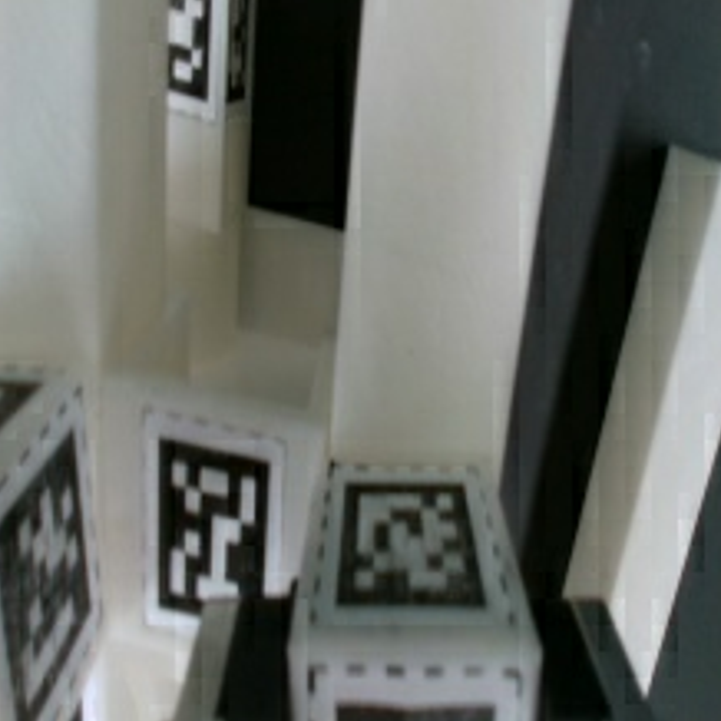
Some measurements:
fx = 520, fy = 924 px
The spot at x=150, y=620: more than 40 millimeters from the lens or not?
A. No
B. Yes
B
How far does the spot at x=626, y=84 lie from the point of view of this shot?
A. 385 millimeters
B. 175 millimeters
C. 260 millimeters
B
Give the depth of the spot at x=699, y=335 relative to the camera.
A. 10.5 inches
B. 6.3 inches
B
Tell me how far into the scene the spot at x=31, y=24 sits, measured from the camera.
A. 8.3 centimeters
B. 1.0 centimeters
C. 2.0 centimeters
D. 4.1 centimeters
A
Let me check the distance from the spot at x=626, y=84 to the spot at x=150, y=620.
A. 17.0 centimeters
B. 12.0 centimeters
A
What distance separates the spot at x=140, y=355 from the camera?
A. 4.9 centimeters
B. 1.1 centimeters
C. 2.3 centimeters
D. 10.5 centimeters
D
